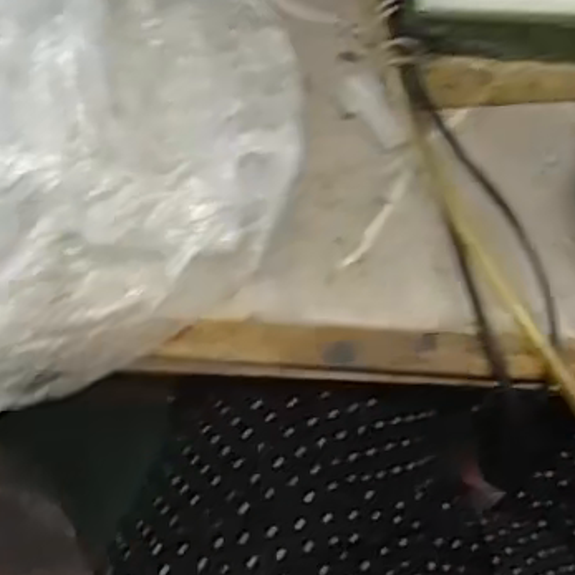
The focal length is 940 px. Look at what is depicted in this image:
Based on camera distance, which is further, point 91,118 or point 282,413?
point 282,413

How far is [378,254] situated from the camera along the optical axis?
43.2 cm

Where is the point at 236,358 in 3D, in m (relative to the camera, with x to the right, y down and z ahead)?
(-0.022, 0.030, 0.407)

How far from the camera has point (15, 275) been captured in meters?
0.383

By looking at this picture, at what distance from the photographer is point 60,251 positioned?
15.21 inches

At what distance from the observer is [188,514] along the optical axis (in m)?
0.496

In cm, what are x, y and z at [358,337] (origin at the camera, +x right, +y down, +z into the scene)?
(3.1, 2.1, 40.3)

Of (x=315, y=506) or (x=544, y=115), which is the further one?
(x=315, y=506)

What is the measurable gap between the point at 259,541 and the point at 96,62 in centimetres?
24.3

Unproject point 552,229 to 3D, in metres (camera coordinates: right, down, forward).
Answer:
(0.122, -0.027, 0.426)

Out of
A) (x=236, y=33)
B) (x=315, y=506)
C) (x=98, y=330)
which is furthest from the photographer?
(x=315, y=506)

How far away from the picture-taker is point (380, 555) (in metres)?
0.469

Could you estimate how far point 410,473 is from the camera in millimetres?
524

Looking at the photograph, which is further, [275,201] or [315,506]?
[315,506]

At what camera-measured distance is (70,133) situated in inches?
16.14

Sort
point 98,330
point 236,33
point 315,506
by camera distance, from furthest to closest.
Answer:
point 315,506 > point 236,33 > point 98,330

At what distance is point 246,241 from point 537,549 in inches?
8.95

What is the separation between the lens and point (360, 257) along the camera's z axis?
1.421 ft

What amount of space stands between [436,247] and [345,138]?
6.7 cm

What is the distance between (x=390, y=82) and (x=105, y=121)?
13.0 centimetres

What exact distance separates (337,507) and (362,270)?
0.434 feet

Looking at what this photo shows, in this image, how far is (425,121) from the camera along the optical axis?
430 millimetres

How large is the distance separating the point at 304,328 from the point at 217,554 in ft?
0.451
